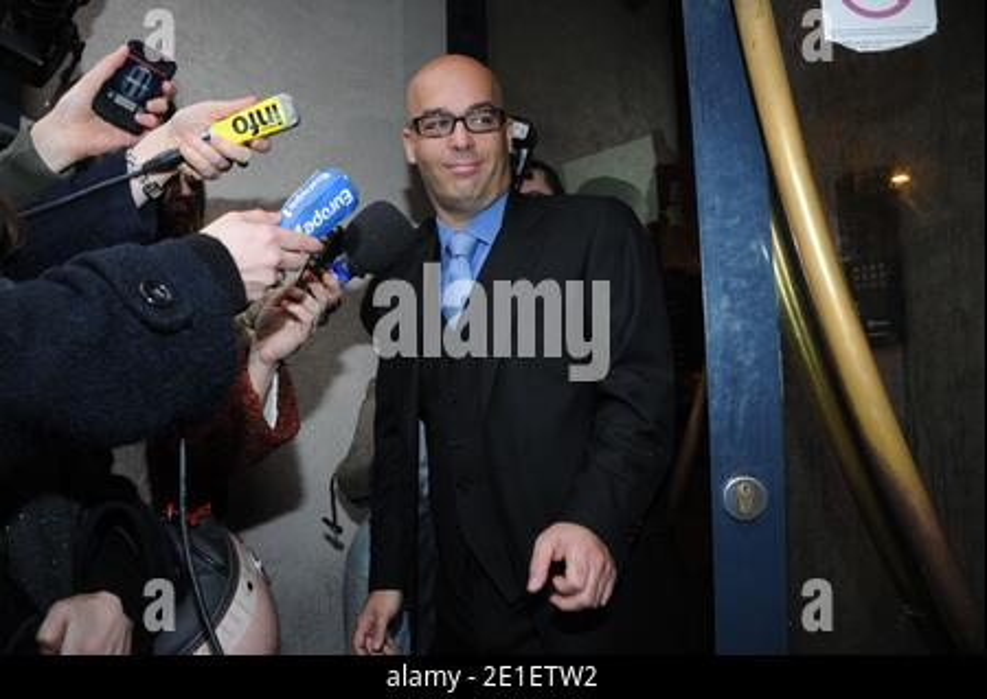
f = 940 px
Estimate the distance that separates the bald man at <516, 415> and the dark suit jacket at <540, 397>. Answer in centimeters. Round it. Reply in plain English.
Straight line: 4 cm.

i need the depth for the spot at pixel <154, 93>
Answer in centimeters. Round it. Reply in plain English.
145 cm or so.

Work out how far the dark suit jacket at <540, 397> is from the camera's viewpoint. Answer in centimeters. Round it. Reply in plain English.
Approximately 137 cm.

Can you tell how far the bald man at <516, 415> is from the camera (centimeters)? Round it. Reply in plain English.
137 cm, roughly.

Depth-wise, how much farther is the microphone at <172, 158> than the spot at pixel <827, 474> (centimeters)? Round it. Reply in plain English.
Roughly 28 cm farther from the camera.

I want to know how far the spot at pixel <773, 577> is from the camera. Answer in centimeters. Round it. Reply in plain English.
I'd estimate 98 cm.

I'd like the distance from the camera to the spot at pixel <731, 75>. Answer in centimeters. Round it. Reply in plain English.
Maybe 100 cm.

